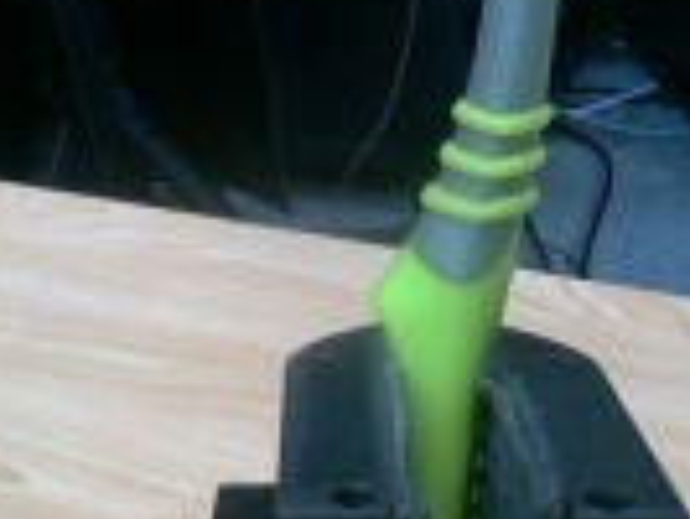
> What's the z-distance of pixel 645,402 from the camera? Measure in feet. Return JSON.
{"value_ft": 1.4}
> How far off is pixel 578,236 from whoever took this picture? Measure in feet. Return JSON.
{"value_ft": 5.6}
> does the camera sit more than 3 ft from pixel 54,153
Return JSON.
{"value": true}
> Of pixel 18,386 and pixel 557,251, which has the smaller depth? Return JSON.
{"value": "pixel 18,386"}
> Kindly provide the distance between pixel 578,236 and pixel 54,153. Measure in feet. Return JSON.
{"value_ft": 2.6}
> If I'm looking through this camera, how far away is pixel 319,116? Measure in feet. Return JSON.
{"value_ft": 6.0}
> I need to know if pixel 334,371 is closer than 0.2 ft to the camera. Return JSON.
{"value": false}
